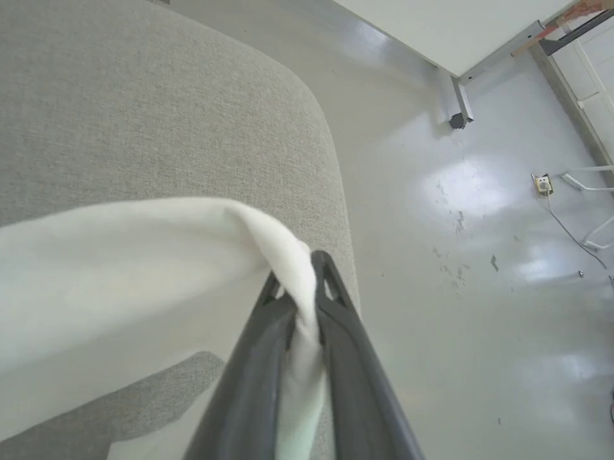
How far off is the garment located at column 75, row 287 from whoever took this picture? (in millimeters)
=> 141
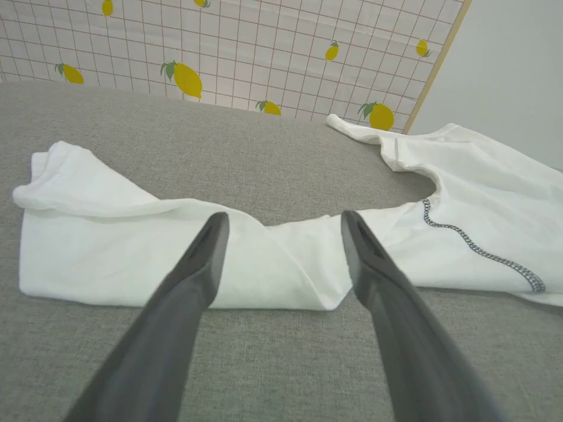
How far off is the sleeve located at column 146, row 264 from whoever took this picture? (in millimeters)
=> 156
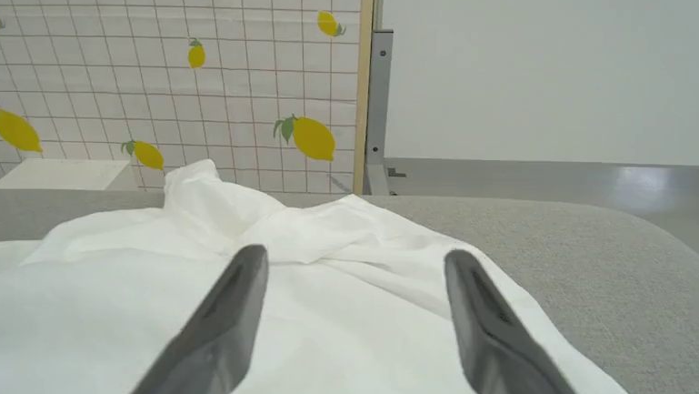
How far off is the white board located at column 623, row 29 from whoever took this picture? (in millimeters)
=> 951
